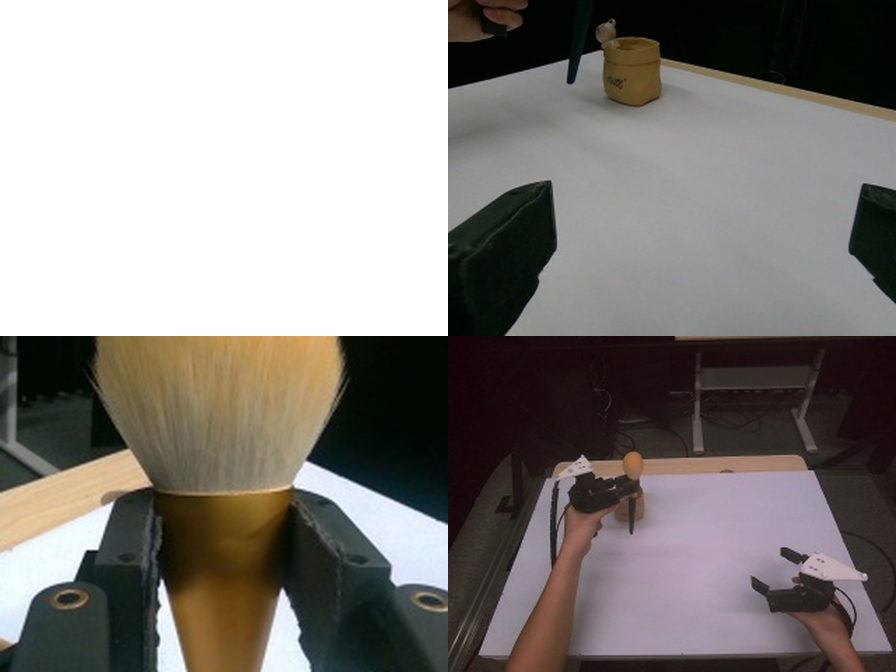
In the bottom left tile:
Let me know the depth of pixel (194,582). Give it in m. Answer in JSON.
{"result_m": 0.085}
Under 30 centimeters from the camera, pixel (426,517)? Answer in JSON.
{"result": false}
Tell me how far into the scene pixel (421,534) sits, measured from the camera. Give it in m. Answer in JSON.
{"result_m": 0.520}
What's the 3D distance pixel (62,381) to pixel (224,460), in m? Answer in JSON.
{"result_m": 2.476}
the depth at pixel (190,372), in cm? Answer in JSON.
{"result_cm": 7.1}
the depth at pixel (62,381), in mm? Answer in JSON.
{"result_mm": 2313}
